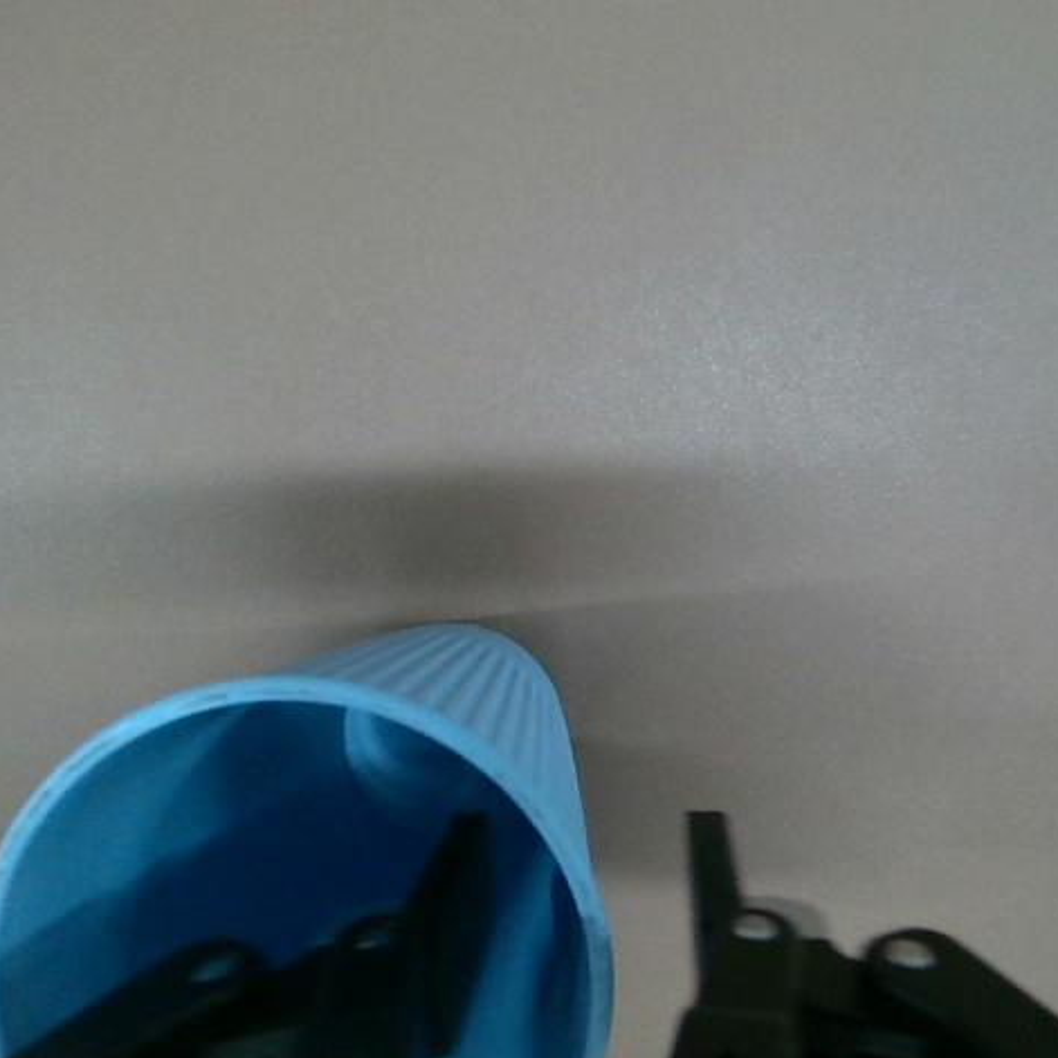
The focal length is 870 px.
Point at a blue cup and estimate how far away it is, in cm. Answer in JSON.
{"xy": [268, 809], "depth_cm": 19.1}
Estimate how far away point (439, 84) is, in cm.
19.7
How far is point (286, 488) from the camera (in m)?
0.207
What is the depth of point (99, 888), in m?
0.136
